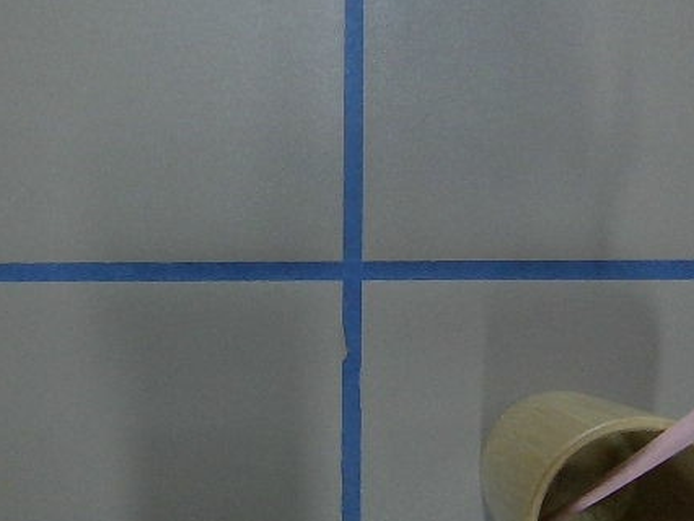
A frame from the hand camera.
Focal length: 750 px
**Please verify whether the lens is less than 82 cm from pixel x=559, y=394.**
yes

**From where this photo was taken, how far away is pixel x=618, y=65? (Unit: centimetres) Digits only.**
38.9

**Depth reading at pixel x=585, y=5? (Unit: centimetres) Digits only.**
39.3

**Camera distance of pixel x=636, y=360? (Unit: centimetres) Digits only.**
37.8

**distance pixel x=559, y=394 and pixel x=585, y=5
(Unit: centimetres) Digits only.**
20.2

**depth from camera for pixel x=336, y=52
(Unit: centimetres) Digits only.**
39.9

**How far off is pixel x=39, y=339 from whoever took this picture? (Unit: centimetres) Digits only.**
39.9

